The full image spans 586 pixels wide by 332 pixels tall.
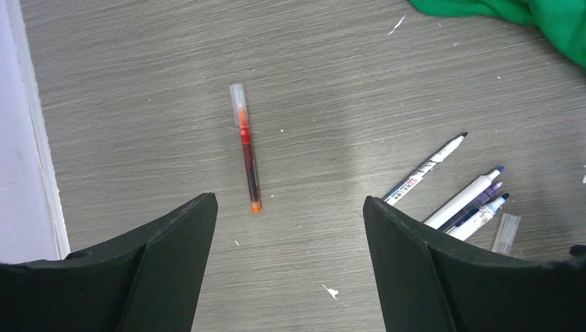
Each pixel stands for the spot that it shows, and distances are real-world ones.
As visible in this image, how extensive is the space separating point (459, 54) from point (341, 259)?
244 millimetres

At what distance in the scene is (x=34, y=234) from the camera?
1.239 feet

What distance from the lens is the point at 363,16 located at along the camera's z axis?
1.004ft

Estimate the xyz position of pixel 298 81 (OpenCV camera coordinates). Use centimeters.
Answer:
(0.6, -9.3, 32.0)

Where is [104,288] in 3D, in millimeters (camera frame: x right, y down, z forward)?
(-40, 25, 62)

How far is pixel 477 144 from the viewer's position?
0.30 metres

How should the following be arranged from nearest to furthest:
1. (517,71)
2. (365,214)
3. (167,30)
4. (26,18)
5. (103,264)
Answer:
(103,264) → (365,214) → (517,71) → (167,30) → (26,18)

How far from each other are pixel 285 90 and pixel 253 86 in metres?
0.04

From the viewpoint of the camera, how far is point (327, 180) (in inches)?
12.75

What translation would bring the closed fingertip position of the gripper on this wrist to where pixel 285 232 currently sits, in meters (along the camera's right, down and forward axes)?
(-0.005, 0.055, 0.185)

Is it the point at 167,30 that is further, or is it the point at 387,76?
the point at 167,30

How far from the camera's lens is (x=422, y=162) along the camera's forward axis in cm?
30.9

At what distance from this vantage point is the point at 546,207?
0.974 ft

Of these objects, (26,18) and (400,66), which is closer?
(400,66)

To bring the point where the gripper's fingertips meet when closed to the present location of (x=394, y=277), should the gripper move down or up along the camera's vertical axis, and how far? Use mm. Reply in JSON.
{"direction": "down", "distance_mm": 21}

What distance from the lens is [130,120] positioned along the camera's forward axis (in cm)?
34.9

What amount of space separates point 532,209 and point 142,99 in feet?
1.44

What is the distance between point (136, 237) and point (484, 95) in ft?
1.08

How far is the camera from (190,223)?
0.11 meters

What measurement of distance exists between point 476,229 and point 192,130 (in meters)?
0.33

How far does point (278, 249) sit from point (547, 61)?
33.1cm

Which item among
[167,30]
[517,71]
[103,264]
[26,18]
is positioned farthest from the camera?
[26,18]

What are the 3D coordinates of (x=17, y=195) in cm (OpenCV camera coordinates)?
(-34.5, 3.4, 37.1)

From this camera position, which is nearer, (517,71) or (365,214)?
(365,214)

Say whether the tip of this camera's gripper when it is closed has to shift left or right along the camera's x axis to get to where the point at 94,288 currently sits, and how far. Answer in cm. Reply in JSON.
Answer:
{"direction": "left", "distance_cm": 3.7}

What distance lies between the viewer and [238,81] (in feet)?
1.08

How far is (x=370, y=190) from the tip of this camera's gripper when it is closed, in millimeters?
190
